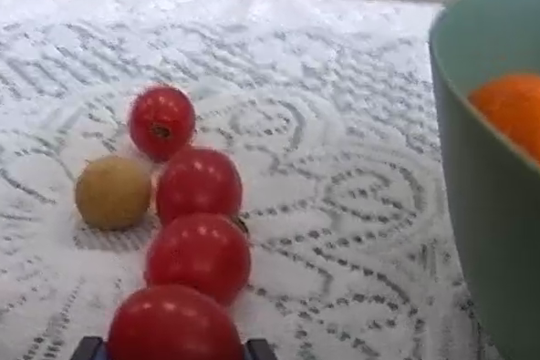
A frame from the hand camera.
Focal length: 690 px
### If this picture were projected onto a translucent screen, which side would the red cherry tomato at (172, 342) be on for someone watching from behind it: right or left?
Right.

### If the robot must leave behind whichever item appears nearer the bottom of the photo, which of the red cherry tomato at (172, 342) or the tan fruit at (111, 193) does it take?
The tan fruit.

